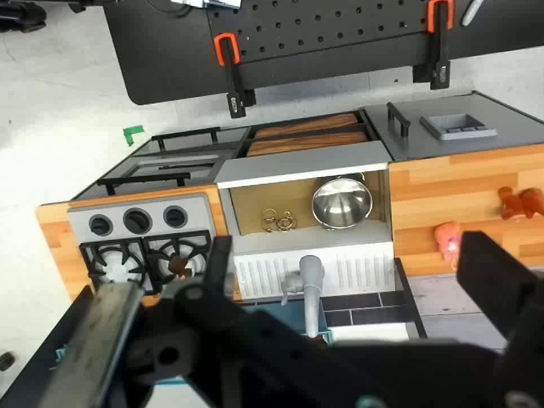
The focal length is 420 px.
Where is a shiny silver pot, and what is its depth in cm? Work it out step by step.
Position in the image: (343, 204)
Endpoints: (311, 203), (373, 203)
Span in pixels = 373 - 311 = 62 px
Real span ~ 12.5 cm
Depth = focal length * real span / span in pixels = 420 * 12.5 / 62 = 84.7 cm
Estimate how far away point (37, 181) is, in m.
1.501
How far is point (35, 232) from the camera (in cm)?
159.1
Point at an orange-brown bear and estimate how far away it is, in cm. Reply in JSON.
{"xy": [525, 204], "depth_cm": 72.5}
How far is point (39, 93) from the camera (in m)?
1.362
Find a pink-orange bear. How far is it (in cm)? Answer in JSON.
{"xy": [449, 240], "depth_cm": 77.9}
